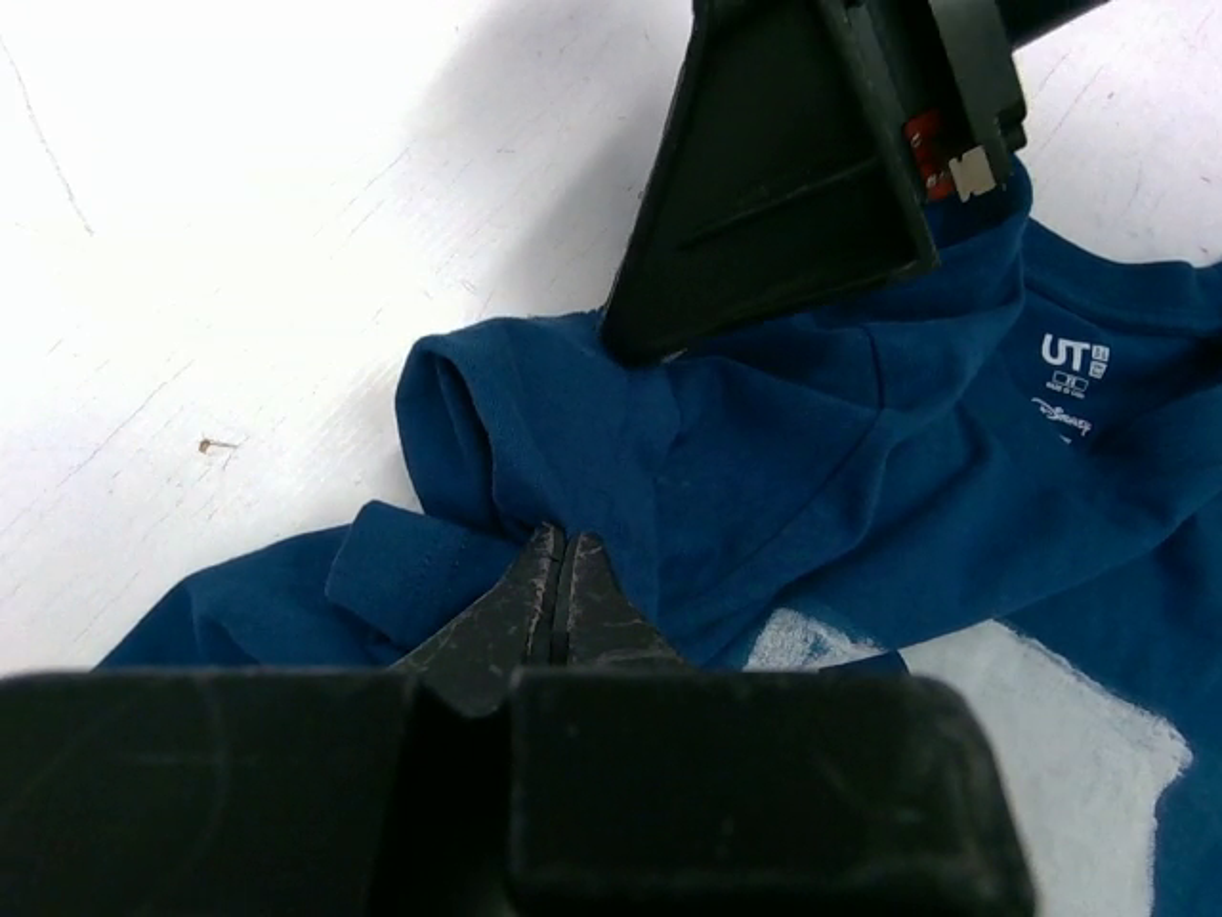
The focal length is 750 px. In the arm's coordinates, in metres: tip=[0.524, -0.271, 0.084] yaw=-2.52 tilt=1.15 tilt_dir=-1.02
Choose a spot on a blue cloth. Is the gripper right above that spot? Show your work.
Blue cloth: at (909, 463)
Spot straight below the gripper: (545, 583)
Error right in the picture ≈ 0.106 m
Error up in the picture ≈ 0.035 m
Picture right, in the arm's axes = (cos(yaw), sin(yaw)) = (cos(-2.52), sin(-2.52)) = (-0.813, -0.582)
Picture up, in the arm's axes = (-sin(yaw), cos(yaw)) = (0.582, -0.813)
Move = error right × picture right + error up × picture up = 0.106 × (-0.813, -0.582) + 0.035 × (0.582, -0.813) = (-0.066, -0.090) m
Target = tip + move = (0.524, -0.271) + (-0.066, -0.090) = (0.458, -0.361) m
Length of the move = √((-0.066)² + (-0.090)²) = 0.112 m
Lined up (within 0.02 m)? 0.112 ≥ 0.02, so no
